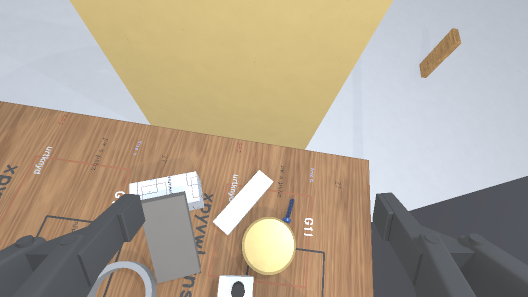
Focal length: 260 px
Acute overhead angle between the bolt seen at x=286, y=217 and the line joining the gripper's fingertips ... 72 degrees
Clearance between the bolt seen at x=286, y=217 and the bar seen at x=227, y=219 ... 1.7in
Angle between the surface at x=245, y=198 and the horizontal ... 0 degrees
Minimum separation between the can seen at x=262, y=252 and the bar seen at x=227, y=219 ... 0.7in
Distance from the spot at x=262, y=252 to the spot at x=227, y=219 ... 3.2in
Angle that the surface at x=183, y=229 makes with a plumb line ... 56 degrees
